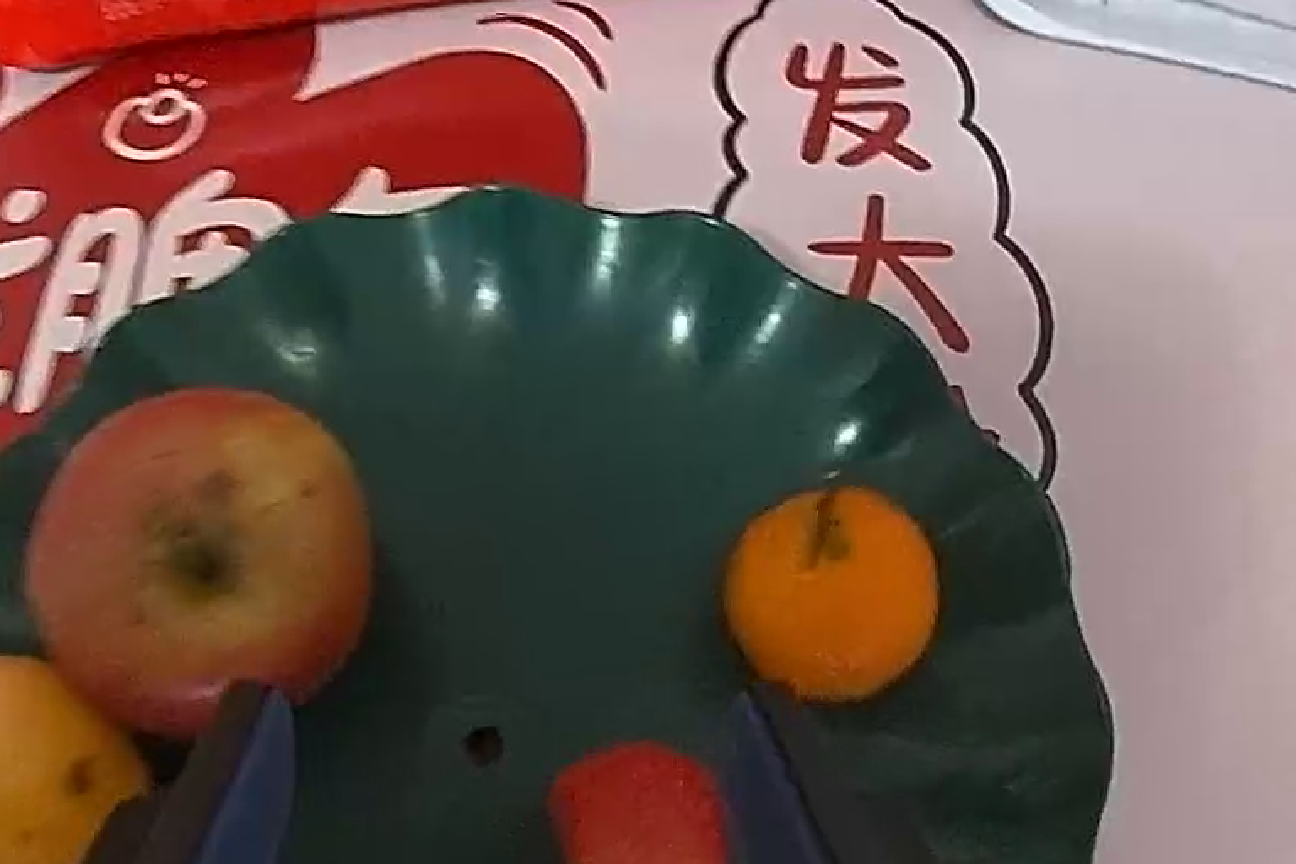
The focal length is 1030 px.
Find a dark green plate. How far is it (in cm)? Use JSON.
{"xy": [564, 397], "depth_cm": 22.1}
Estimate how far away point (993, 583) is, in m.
0.181
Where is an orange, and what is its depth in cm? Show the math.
Pixel: (826, 572)
Endpoints: (831, 486), (831, 701)
Size in the image = 701 - 486 = 215 px
Actual size ≈ 3.9 cm
Distance from the camera = focal length * actual size / size in the image = 1030 * 3.9 / 215 = 18.7 cm
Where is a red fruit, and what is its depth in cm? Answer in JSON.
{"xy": [638, 817], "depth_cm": 15.8}
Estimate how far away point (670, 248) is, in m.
0.219
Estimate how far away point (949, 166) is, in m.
0.256
